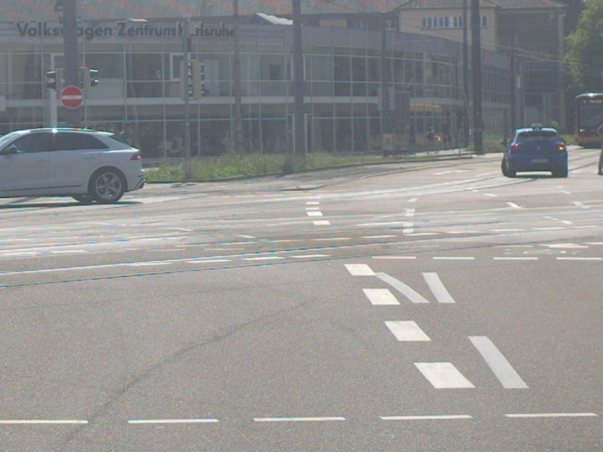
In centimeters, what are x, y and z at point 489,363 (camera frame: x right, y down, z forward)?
(128, 93, 1454)

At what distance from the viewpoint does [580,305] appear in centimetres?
1899

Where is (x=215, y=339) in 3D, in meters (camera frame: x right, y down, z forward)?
(-0.65, 0.85, 16.07)

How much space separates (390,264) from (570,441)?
12.3 metres

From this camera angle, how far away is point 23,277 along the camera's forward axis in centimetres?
2167

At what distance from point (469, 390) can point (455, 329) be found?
390 cm

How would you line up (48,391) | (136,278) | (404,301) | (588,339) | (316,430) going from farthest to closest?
(136,278)
(404,301)
(588,339)
(48,391)
(316,430)

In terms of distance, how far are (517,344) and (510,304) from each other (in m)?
3.16

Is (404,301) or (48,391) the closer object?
(48,391)

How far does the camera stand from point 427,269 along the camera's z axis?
22.4 meters

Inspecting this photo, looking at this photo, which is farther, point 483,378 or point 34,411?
point 483,378

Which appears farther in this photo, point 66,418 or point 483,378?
point 483,378

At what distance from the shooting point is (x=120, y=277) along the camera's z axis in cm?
2158

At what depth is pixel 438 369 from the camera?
14245mm

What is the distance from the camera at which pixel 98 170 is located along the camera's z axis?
149 ft

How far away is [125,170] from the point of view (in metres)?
45.7

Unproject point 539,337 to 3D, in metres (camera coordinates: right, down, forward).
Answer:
(1.82, 0.84, 16.37)

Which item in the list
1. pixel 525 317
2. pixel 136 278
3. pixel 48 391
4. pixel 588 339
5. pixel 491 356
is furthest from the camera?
pixel 136 278

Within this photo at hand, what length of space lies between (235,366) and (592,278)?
7899 mm

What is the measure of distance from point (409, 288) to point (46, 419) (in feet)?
30.0

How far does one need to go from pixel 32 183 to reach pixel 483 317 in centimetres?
2801

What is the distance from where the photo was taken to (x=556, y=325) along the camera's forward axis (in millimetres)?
17380

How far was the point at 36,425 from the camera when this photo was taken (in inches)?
449
